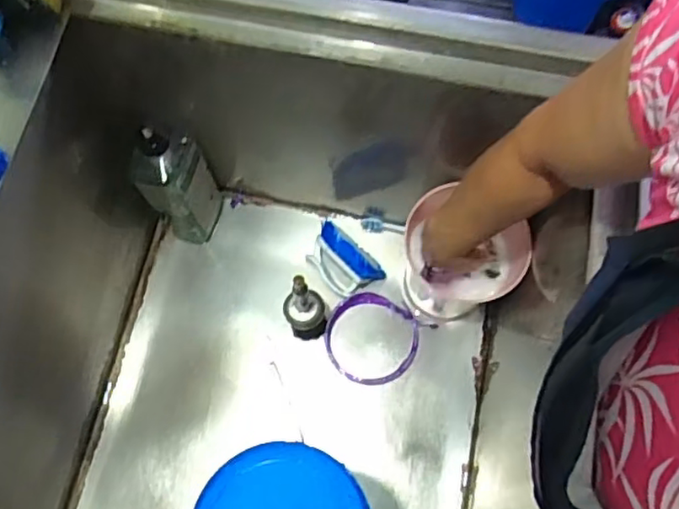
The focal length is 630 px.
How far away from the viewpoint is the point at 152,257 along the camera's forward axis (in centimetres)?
95.7

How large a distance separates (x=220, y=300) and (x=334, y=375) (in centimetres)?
20.8

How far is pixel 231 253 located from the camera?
0.975m

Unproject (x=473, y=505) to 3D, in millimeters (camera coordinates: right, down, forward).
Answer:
(179, 335, 838)

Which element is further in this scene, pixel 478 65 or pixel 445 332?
pixel 445 332

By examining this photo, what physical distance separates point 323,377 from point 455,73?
0.482 m

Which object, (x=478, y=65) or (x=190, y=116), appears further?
(x=190, y=116)

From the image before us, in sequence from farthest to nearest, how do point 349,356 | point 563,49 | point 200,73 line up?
point 349,356
point 200,73
point 563,49

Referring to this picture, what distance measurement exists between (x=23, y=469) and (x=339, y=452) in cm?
45.6

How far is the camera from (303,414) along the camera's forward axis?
891 millimetres

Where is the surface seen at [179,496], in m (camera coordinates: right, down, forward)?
(-0.217, 0.328, 0.847)

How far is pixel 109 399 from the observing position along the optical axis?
2.931 ft

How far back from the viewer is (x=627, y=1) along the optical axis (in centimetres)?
80.8

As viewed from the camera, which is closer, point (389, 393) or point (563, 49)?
point (563, 49)

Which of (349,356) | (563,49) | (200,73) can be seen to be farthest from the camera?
(349,356)

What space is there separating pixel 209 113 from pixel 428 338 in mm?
450

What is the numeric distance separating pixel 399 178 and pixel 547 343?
0.338m

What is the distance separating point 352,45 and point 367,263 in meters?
0.374

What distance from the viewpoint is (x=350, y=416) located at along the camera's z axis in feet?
2.921

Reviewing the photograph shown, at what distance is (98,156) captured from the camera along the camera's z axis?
83.7cm

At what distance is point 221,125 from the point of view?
2.972 ft

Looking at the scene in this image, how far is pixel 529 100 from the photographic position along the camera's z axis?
588 mm

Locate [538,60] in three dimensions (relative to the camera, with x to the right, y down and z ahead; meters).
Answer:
(0.182, -0.177, 0.571)
